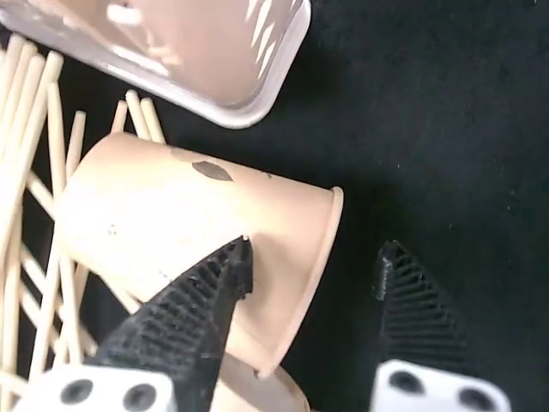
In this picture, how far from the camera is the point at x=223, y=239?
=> 13.9 cm, roughly.
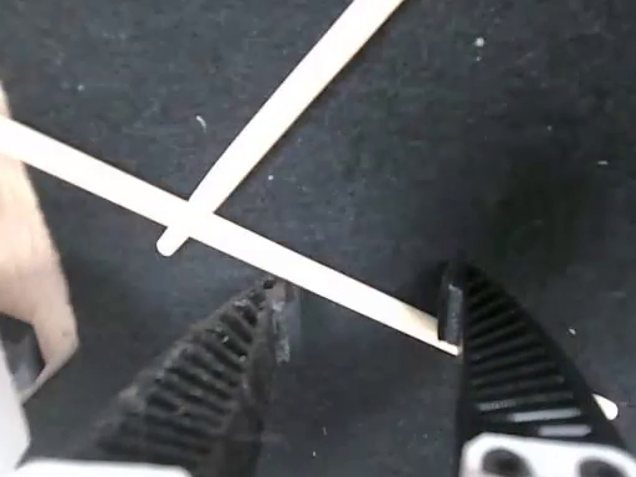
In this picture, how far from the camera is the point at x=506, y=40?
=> 10.0 cm, roughly.
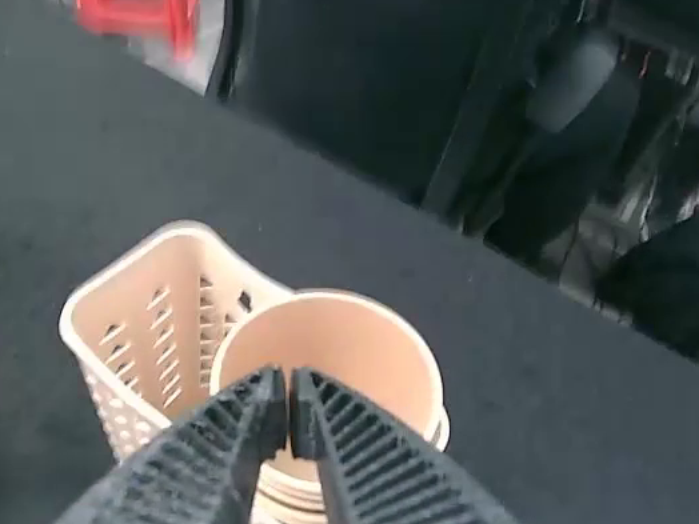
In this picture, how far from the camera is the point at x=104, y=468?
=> 34.5 cm, roughly.
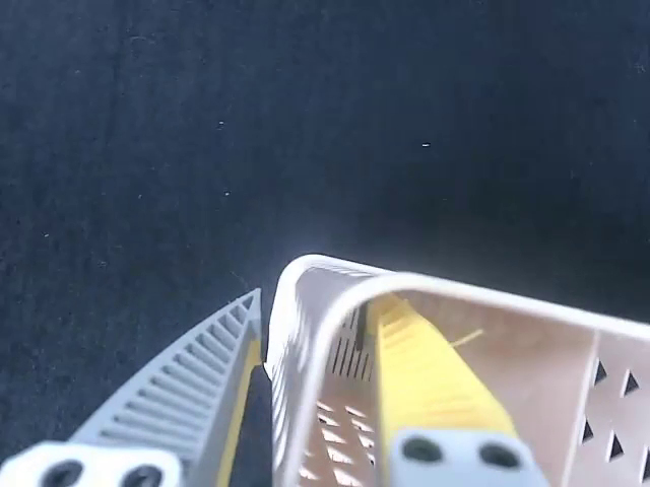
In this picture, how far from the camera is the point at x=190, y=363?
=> 10.2 cm, roughly.
